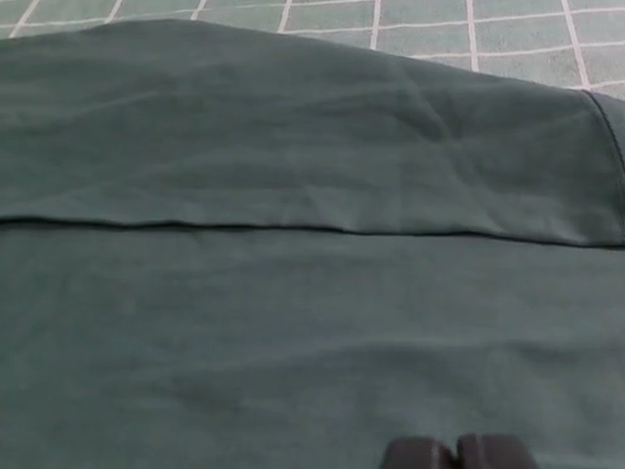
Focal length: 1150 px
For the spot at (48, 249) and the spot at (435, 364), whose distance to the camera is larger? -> The spot at (48, 249)
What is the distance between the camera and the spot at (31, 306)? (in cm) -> 40.5 cm
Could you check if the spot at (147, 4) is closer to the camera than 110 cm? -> Yes
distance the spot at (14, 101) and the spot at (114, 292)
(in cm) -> 11.9 cm
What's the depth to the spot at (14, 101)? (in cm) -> 48.2 cm
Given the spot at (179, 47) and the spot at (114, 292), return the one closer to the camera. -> The spot at (114, 292)
